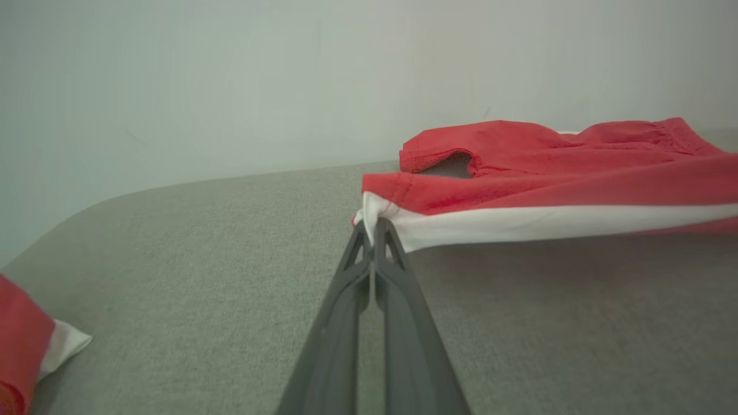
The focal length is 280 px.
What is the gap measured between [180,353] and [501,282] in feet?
0.616

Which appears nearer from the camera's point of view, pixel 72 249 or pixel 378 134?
pixel 72 249

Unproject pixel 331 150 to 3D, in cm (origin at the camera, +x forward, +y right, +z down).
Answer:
(49.2, -6.6, -12.4)

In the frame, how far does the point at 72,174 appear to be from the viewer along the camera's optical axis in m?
0.471

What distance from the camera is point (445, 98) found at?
462 millimetres

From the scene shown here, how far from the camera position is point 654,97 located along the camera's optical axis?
1.603 ft

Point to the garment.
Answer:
(519,190)

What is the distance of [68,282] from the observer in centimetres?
20.6

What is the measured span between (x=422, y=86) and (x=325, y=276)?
38.5 cm

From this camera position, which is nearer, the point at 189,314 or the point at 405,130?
the point at 189,314

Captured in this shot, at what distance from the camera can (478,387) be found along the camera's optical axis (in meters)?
0.124

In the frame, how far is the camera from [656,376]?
0.121 meters

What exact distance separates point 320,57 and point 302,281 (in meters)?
0.370

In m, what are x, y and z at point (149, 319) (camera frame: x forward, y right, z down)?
(0.167, -0.136, 0.061)

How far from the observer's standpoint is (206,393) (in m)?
0.131

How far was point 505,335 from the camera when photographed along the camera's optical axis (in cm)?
14.2

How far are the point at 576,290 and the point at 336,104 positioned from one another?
411 mm

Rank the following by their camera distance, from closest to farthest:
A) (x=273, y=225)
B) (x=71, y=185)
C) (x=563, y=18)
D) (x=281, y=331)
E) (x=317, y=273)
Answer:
(x=281, y=331), (x=317, y=273), (x=273, y=225), (x=563, y=18), (x=71, y=185)
